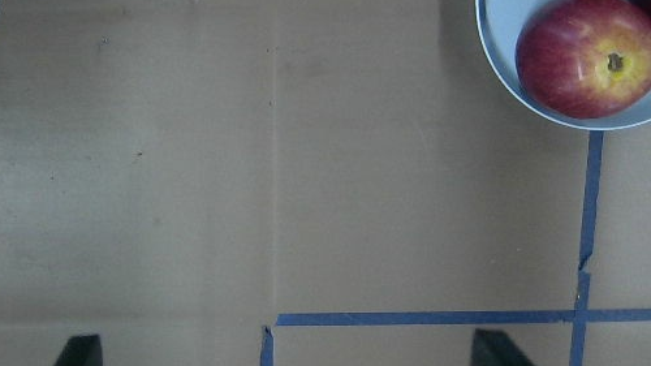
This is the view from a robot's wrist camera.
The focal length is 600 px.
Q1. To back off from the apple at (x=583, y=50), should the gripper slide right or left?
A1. left

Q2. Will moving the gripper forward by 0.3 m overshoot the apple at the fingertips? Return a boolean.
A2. True

